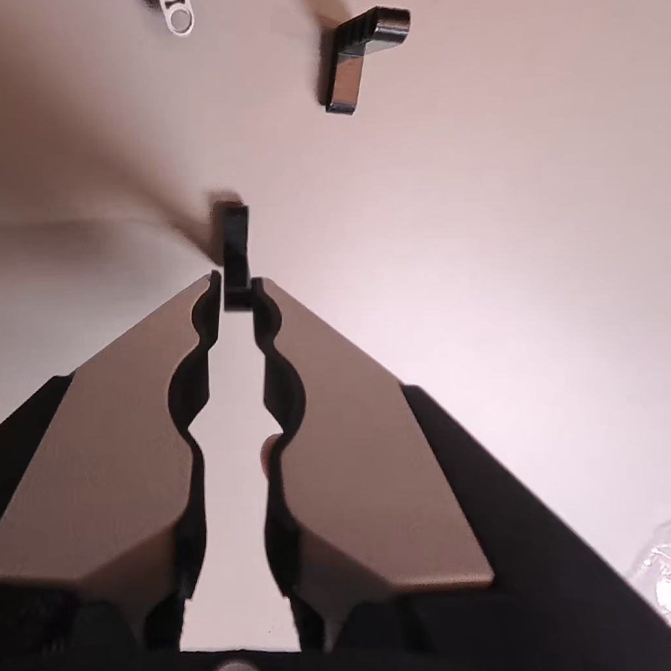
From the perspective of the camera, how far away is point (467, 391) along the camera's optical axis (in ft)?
0.732

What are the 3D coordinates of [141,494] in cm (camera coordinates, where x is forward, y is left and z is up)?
(7.0, 2.8, -2.2)

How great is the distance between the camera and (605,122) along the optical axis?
0.191 meters

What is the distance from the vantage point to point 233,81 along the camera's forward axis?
0.154 meters

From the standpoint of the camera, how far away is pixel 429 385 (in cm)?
21.7

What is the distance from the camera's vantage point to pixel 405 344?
8.15 inches

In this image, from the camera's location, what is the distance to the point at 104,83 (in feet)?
0.470

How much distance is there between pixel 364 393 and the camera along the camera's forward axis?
9.5 centimetres

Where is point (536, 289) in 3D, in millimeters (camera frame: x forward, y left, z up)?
(211, -72, 17)

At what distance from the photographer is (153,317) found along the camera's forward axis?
10.7cm

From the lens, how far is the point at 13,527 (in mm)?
63

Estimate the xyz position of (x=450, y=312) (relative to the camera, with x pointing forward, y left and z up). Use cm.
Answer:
(20.6, -4.0, 0.9)
